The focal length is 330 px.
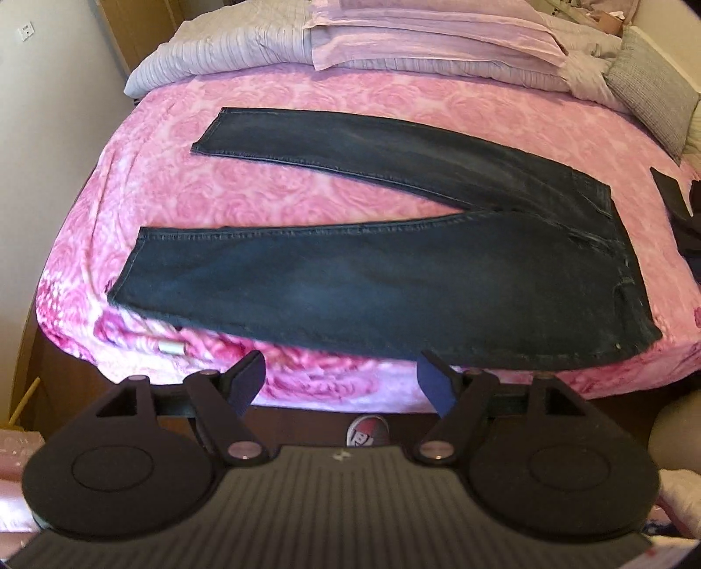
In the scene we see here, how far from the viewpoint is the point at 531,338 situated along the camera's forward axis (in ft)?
1.39

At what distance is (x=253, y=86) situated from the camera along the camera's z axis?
79.2cm

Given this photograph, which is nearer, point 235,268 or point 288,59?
point 235,268

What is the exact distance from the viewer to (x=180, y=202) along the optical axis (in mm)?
574

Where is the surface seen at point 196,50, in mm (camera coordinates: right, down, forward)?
(-443, -687, 742)

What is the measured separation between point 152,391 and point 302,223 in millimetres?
473

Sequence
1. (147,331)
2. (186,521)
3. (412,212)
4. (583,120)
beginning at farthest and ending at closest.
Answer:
1. (583,120)
2. (412,212)
3. (147,331)
4. (186,521)

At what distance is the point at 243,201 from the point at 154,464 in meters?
0.57

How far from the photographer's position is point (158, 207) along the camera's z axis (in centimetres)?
56.9

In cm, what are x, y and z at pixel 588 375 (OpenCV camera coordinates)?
(47.4, 19.0, 47.5)

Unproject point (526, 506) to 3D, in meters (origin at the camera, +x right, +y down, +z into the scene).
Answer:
(0.032, 0.040, 0.039)

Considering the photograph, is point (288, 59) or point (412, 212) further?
point (288, 59)

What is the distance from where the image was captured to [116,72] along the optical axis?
134.1 centimetres

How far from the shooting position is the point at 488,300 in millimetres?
455

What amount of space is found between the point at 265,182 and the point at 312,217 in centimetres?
13.4

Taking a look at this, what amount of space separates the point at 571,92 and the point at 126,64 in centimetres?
225.8

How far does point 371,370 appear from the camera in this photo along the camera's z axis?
1.424ft

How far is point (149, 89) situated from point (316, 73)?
0.58 m

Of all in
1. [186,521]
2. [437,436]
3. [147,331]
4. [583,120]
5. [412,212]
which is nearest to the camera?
[186,521]

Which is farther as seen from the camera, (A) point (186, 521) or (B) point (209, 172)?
(B) point (209, 172)

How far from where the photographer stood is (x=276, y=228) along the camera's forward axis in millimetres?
528

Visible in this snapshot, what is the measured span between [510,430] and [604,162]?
37.21 inches

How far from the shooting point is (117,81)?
1381mm
